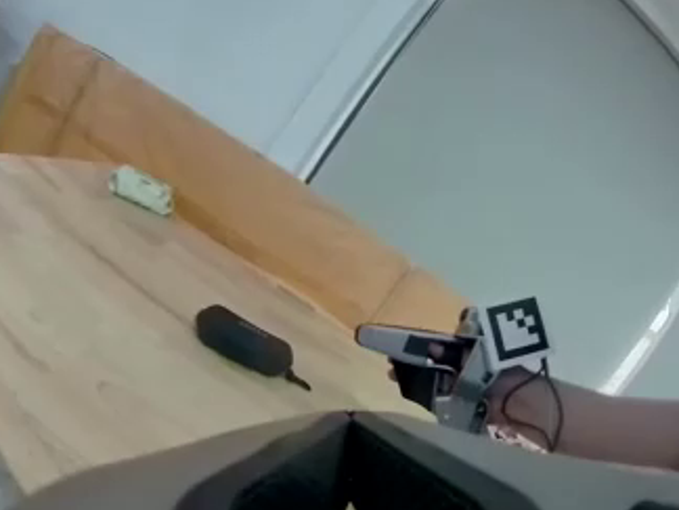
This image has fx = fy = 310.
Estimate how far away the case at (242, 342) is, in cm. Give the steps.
Real span ≈ 17.0 cm
Edge pixels: (195, 316), (292, 370)
Span in the image = √((292 − 195)² + (370 − 316)²) = 111 px
Distance = focal length × real span ÷ span in the image = 310 × 17.0 ÷ 111 = 47.5 cm
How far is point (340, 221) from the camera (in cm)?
85.6
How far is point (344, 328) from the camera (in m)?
0.874
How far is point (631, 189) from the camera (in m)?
1.029
